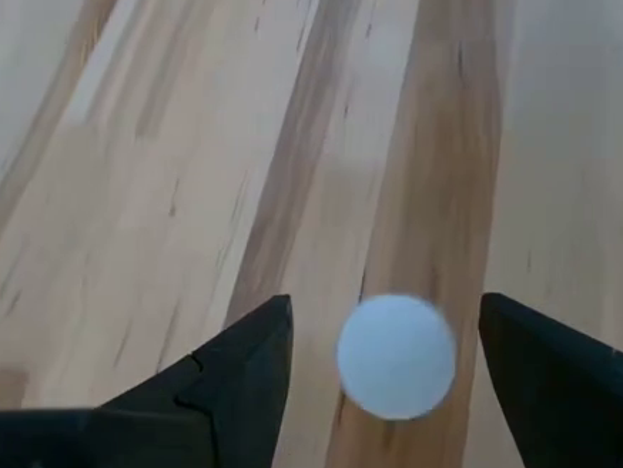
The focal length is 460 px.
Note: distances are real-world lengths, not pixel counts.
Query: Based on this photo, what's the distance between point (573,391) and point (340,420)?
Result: 9.6 centimetres
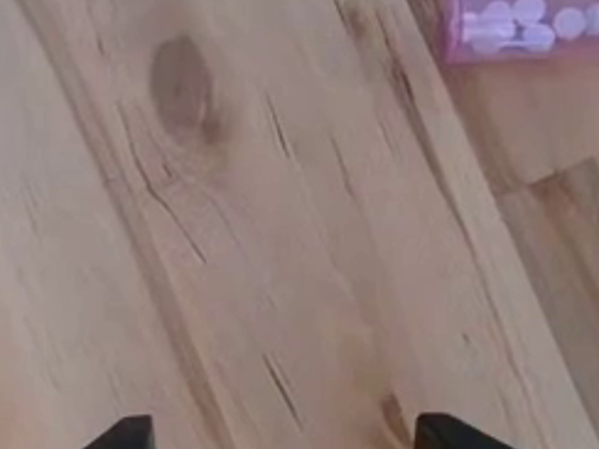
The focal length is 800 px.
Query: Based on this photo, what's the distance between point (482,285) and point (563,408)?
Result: 3.8 centimetres
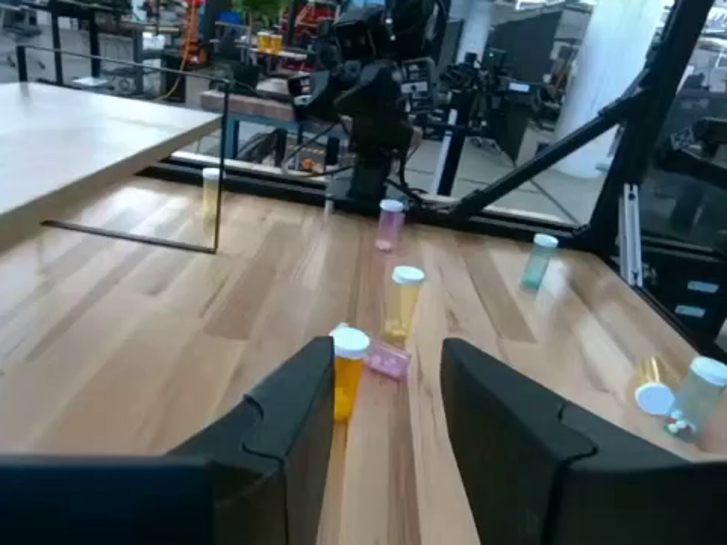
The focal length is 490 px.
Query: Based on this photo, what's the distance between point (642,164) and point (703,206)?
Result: 26.5 centimetres
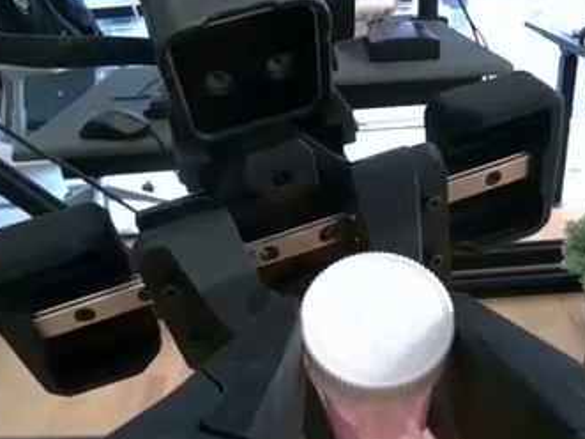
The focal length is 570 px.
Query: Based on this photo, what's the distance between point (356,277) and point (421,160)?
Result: 8.5 centimetres
